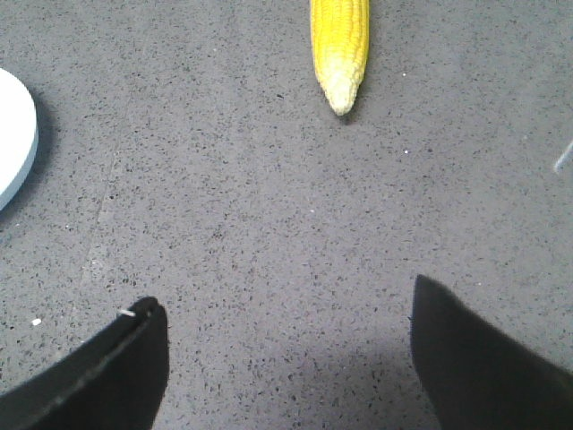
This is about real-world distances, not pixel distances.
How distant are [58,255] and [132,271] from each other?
52 millimetres

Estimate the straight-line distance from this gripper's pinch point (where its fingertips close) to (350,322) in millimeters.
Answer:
159

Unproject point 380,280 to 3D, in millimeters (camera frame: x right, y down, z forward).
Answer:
(61, 48, 279)

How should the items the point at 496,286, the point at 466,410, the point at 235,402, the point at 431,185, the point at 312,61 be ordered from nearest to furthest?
the point at 466,410, the point at 235,402, the point at 496,286, the point at 431,185, the point at 312,61

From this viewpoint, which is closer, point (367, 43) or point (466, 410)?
point (466, 410)

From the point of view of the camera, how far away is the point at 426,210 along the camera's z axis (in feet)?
0.998

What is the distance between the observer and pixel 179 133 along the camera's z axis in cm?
34.4

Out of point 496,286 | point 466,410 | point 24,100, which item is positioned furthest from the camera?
point 24,100

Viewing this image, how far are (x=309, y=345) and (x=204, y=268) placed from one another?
8.2 cm

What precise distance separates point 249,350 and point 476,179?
7.77 inches

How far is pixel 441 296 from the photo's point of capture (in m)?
0.106

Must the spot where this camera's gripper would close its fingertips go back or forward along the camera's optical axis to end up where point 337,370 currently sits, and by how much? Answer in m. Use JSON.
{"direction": "forward", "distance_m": 0.135}

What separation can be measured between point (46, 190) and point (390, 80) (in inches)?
11.06

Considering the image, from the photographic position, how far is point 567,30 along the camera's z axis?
39.7 cm

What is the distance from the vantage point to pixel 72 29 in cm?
41.1

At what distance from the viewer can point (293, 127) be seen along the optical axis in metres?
0.345

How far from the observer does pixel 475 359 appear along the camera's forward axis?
83mm

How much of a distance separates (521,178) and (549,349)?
120 mm

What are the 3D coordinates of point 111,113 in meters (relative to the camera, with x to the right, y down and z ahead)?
(-0.138, -0.073, 0.356)

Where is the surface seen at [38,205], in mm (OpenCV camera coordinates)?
(-173, 1, 312)

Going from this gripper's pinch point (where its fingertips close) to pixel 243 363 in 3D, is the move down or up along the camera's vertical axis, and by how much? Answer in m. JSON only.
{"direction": "down", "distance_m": 0.059}

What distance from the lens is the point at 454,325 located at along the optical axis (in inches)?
3.64

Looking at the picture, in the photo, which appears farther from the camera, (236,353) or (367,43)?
(367,43)

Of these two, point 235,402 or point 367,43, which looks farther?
point 367,43

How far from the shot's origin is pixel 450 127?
34.2cm

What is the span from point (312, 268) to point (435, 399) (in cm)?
18.1

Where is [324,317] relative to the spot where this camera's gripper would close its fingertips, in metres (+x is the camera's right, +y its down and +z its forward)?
(0.022, 0.036, 0.151)
